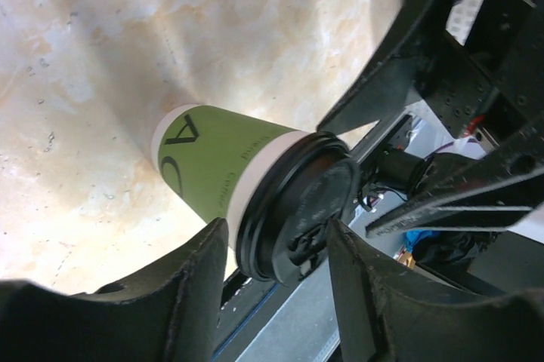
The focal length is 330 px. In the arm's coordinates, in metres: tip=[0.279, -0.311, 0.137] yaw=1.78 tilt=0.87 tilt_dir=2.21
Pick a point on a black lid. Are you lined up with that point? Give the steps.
Black lid: pixel (307, 186)
Where the gripper would land if lowered vertically: (265, 217)
Gap right in the image ≈ 0.018 m
Gap up in the image ≈ 0.014 m
Image right, in the arm's axes = (cos(yaw), sin(yaw)) = (cos(1.78), sin(1.78)) = (-0.208, 0.978)
Image up, in the arm's axes = (-sin(yaw), cos(yaw)) = (-0.978, -0.208)
Move = gap right * image right + gap up * image up = 0.018 * (-0.208, 0.978) + 0.014 * (-0.978, -0.208) = (-0.017, 0.015) m
Target = tip + move = (0.279, -0.311) + (-0.017, 0.015) = (0.262, -0.296) m
Distance to move = sqrt((-0.017)^2 + 0.015^2) = 0.023 m
Lined up (within 0.02 m)? 0.023 >= 0.02, so no
